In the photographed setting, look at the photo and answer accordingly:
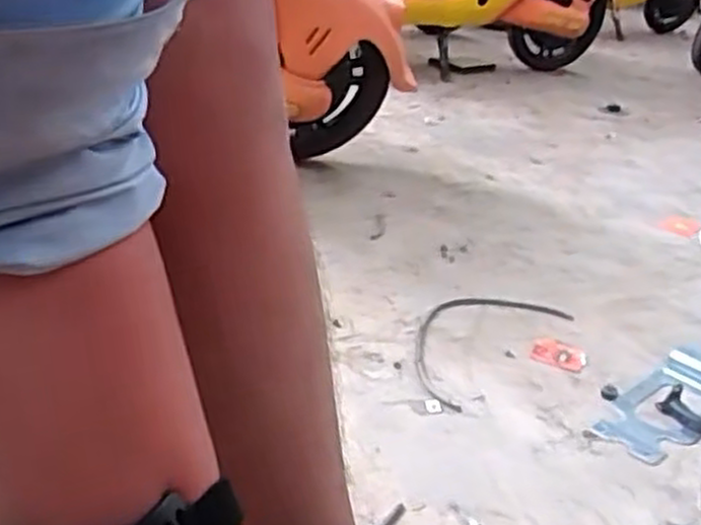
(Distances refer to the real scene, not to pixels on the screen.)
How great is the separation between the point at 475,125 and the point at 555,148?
225 mm

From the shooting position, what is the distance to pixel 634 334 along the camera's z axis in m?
1.13

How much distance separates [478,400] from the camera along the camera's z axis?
3.137 ft

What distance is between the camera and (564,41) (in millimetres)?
2590

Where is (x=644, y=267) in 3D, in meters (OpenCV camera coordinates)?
(0.485, 0.008, 1.332)

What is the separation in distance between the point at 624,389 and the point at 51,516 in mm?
872

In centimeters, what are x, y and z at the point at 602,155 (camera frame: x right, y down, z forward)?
(58.7, -25.0, 188.6)

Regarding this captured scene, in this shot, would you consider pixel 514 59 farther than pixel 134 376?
Yes

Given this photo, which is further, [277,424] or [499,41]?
[499,41]

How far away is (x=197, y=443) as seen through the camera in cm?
31.0

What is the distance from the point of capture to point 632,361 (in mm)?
1072

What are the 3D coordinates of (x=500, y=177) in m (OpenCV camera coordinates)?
(0.319, -0.180, 1.719)

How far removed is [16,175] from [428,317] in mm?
892

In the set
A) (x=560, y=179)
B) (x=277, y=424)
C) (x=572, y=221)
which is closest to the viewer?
(x=277, y=424)

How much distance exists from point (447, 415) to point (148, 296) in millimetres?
680

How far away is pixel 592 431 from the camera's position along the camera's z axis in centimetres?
92.7

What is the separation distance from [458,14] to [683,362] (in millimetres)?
1641

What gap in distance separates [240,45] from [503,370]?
760mm

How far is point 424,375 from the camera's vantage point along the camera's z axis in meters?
0.99

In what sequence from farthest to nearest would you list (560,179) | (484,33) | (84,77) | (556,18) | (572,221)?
1. (484,33)
2. (556,18)
3. (560,179)
4. (572,221)
5. (84,77)

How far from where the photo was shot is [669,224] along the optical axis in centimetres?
162.4

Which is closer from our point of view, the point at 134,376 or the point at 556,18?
the point at 134,376

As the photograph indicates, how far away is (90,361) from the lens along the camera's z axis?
27.9 centimetres
